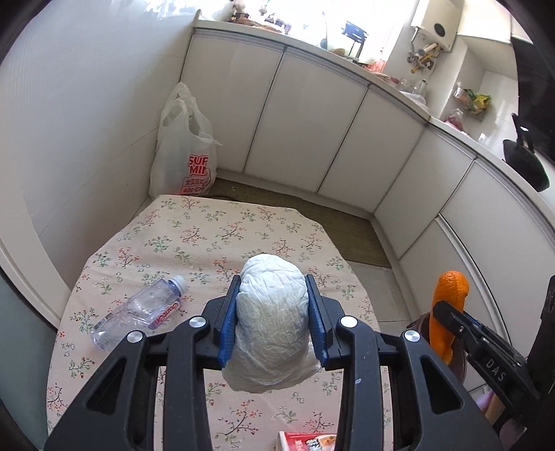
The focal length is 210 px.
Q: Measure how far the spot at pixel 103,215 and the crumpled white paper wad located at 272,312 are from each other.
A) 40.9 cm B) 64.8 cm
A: B)
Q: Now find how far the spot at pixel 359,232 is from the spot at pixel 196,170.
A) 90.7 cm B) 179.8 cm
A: A)
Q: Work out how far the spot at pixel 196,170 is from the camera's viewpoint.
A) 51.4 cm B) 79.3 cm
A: B)
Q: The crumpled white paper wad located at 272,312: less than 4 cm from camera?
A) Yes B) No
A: B)
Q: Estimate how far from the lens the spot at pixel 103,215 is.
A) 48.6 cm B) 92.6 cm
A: A)
